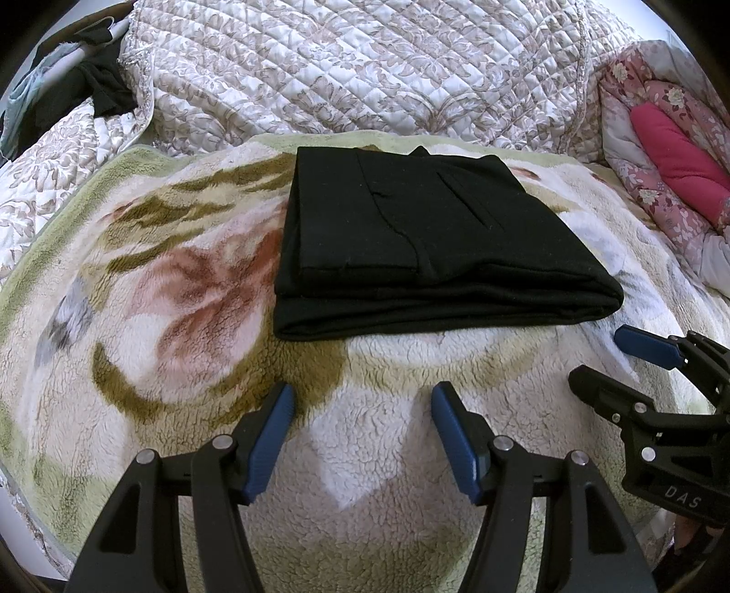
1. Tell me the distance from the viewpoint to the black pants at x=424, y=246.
5 inches.
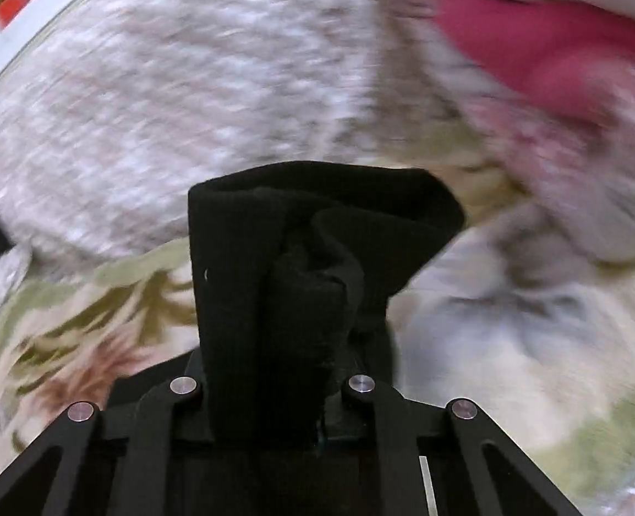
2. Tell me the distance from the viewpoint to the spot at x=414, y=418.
3 inches.
